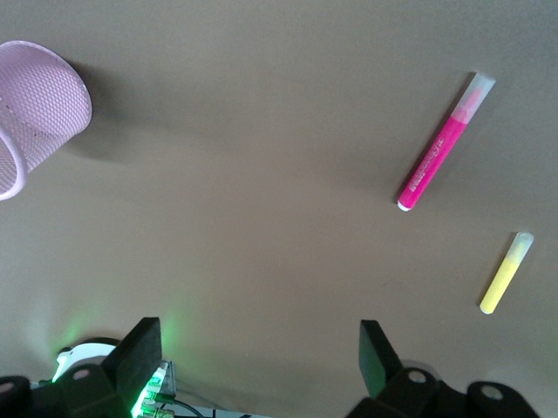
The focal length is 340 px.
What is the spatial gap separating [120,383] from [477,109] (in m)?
0.303

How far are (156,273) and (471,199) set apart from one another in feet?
1.242

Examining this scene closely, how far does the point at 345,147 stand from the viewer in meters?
0.305

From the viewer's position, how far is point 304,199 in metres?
0.346

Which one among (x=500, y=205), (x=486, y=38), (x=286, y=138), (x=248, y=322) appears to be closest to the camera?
(x=486, y=38)

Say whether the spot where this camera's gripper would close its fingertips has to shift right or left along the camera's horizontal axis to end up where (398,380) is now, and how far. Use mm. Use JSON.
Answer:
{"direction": "right", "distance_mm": 46}

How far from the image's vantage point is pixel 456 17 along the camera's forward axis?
23.4cm

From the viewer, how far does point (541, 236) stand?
35.3 centimetres

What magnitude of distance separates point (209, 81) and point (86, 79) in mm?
106

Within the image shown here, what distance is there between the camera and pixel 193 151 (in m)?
0.319

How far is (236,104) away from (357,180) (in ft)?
0.435

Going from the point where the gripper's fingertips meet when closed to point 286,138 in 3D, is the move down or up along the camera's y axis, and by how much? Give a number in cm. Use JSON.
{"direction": "up", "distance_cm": 12.9}

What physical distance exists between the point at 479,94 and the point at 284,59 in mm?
152

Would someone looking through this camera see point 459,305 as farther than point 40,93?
Yes

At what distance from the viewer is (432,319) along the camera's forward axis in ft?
1.506

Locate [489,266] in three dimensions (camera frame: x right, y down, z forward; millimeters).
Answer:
(240, 62, 387)

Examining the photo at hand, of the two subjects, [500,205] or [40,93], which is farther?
[500,205]

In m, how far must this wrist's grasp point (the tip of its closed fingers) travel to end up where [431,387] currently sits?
0.085

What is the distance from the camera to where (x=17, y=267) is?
45.7cm

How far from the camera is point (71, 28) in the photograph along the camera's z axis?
257 millimetres

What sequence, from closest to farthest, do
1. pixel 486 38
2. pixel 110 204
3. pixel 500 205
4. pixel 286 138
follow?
pixel 486 38
pixel 286 138
pixel 500 205
pixel 110 204

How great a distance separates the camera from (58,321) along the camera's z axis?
1.778ft

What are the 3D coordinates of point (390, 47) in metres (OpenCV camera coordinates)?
(0.081, -0.123, 0.249)

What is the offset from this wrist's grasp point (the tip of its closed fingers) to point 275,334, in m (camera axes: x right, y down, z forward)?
(0.002, 0.124, 0.351)

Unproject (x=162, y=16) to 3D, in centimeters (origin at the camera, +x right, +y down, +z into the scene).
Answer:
(-8.7, -14.4, 24.7)

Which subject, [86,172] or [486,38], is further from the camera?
[86,172]

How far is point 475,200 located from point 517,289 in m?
0.163
